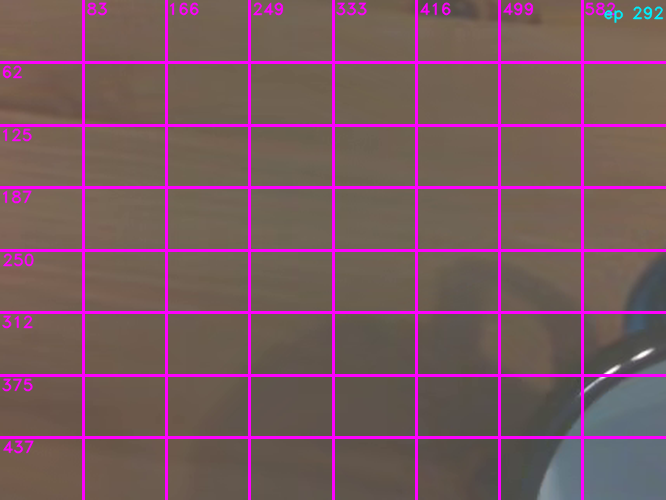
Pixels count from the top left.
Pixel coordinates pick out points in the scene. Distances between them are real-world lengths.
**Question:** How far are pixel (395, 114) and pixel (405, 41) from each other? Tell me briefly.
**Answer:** They're about 2.5 cm apart.

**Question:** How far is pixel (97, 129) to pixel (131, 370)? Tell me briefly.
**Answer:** That's roughly 7.1 cm.

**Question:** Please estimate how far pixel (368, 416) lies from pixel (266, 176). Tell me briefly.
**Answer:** Roughly 7.1 cm in a straight line.

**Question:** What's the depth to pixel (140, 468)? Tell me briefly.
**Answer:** Depth: 23.3 cm.

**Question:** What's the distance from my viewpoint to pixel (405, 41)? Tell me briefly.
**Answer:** It's about 27.6 cm away.

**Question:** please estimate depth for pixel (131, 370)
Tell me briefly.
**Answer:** Its depth is about 24.2 cm.

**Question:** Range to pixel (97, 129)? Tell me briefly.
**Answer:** Approximately 26.7 cm.

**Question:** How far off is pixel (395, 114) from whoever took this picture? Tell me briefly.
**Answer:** Depth: 26.7 cm.

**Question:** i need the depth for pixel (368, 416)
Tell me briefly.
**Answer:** The camera is 23.7 cm from pixel (368, 416).

